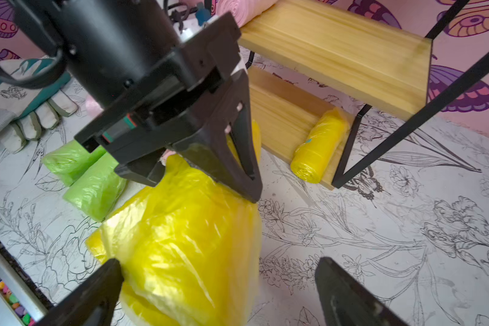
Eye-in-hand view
To find the green roll at (95, 191) in the image after spotting the yellow roll at (312, 156), should I look right or left?
A. left
B. right
A.
If every pixel's x were replaced by width minus x, which side would the green roll at (95, 191) land on, left or right?
A. left
B. right
B.
